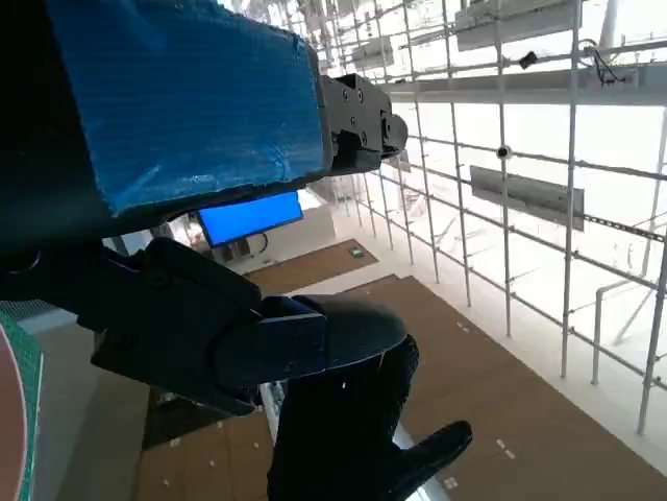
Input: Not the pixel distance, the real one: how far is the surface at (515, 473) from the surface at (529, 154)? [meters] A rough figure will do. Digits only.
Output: 1.9
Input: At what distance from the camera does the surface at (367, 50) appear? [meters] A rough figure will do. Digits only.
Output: 4.1
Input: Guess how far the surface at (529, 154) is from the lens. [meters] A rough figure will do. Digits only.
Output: 2.7
